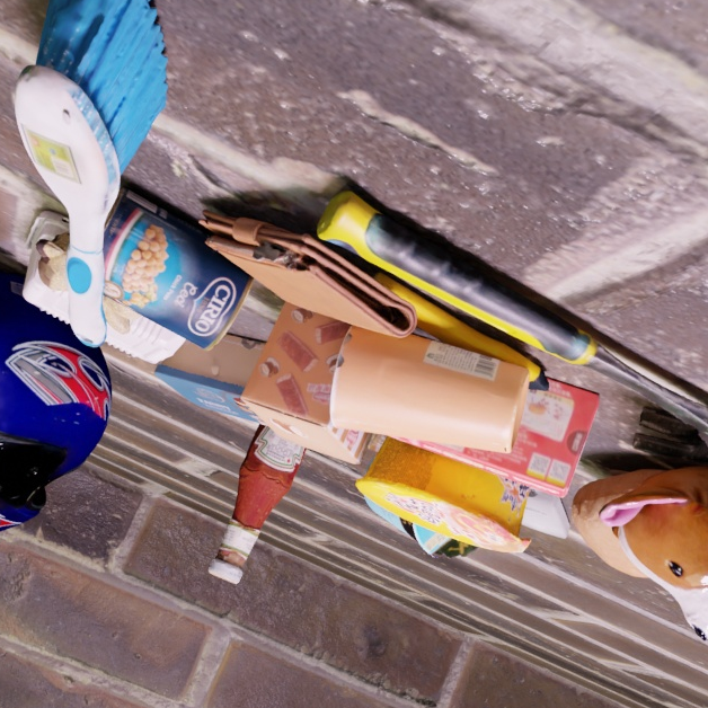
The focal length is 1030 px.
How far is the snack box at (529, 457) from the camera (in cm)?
75.4
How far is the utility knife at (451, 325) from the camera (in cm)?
70.5
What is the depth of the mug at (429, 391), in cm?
70.4
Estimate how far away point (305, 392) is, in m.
0.768
